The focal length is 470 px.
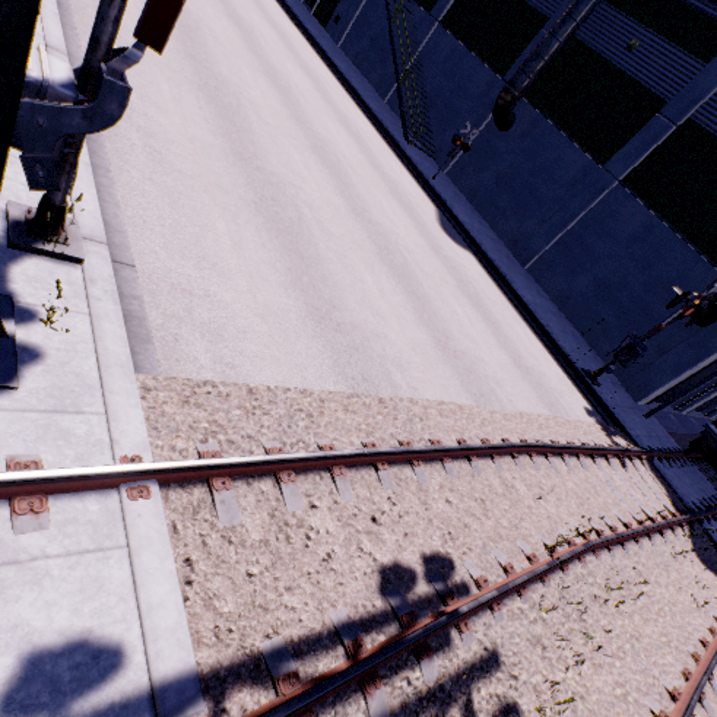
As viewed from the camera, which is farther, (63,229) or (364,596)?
(63,229)

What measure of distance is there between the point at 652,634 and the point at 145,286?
9.76 metres

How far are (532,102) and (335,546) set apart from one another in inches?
1012

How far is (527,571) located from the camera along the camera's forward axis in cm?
664

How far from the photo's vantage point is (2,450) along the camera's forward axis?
11.0 feet

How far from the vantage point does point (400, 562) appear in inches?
207

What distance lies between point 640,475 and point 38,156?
49.1ft

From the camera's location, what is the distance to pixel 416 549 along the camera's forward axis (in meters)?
5.59

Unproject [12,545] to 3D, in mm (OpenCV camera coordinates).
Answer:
(-2352, 1274, 2973)

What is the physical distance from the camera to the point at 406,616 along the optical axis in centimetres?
467

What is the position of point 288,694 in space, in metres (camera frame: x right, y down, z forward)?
(-0.55, 2.61, 3.41)

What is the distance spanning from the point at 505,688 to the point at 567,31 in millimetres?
25859

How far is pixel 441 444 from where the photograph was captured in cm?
753

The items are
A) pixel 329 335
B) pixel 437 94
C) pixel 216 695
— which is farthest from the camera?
pixel 437 94

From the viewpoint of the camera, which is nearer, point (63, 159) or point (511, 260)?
point (63, 159)

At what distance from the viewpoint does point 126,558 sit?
3.37 meters

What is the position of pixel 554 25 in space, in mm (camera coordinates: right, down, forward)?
(8594, -14616, 22394)

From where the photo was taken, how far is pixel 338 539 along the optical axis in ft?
16.0

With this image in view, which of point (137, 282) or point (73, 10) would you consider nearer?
point (137, 282)

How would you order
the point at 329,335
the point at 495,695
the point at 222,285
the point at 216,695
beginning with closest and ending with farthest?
the point at 216,695, the point at 495,695, the point at 222,285, the point at 329,335

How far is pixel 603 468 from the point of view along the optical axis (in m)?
11.9

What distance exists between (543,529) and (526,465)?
1539mm

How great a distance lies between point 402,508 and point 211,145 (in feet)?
28.4
